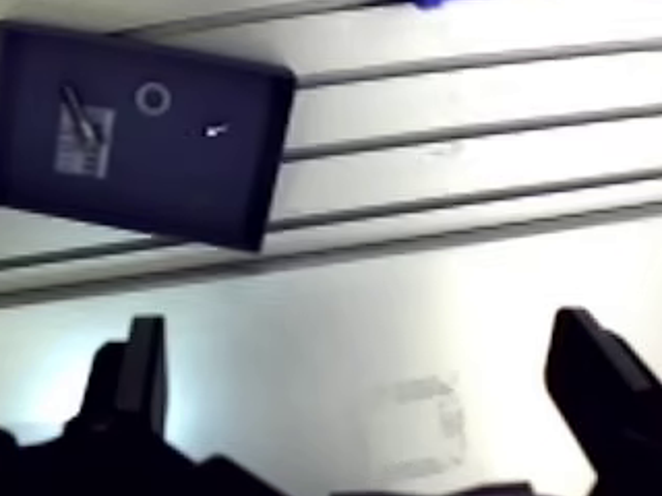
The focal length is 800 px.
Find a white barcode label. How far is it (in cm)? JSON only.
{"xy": [83, 145], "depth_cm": 54.3}
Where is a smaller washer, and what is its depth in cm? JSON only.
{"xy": [152, 96], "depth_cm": 53.1}
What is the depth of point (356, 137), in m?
0.542
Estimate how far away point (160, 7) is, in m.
0.515
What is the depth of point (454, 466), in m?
0.626
